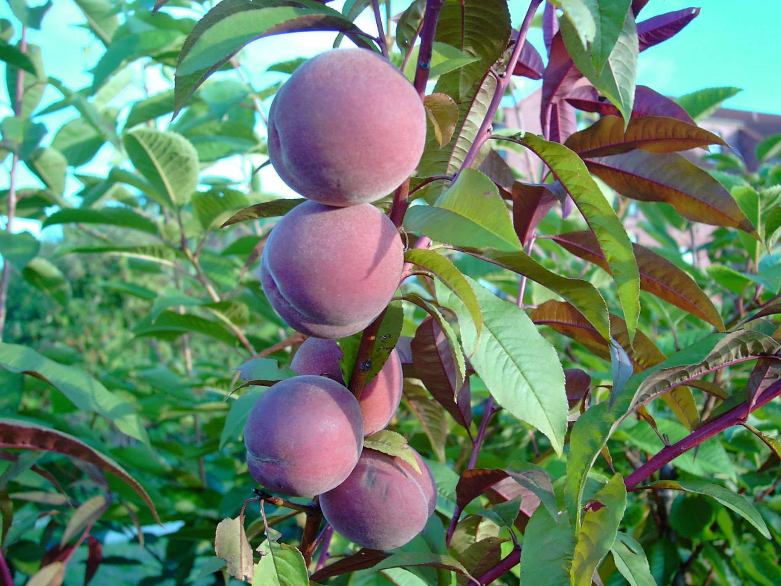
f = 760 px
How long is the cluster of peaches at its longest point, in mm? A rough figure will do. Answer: 186
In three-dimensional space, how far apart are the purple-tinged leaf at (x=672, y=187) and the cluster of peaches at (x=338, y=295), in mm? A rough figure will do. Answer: 201
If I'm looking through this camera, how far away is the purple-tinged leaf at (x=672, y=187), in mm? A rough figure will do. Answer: 391
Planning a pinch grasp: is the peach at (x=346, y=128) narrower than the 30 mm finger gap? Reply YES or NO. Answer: NO
